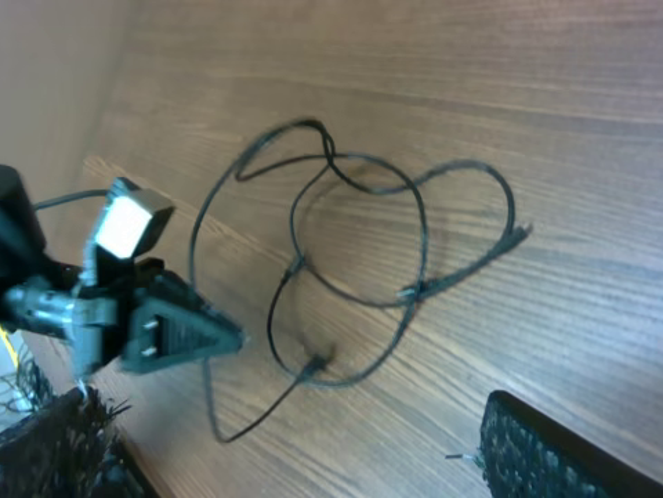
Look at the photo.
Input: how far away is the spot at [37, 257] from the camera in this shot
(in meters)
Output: 0.304
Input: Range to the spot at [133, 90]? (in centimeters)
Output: 84.2
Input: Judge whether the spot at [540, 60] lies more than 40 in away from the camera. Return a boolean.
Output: False
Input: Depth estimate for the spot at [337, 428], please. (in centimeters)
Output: 45.3
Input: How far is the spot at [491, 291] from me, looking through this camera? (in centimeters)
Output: 39.6
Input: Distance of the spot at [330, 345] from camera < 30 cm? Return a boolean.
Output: False
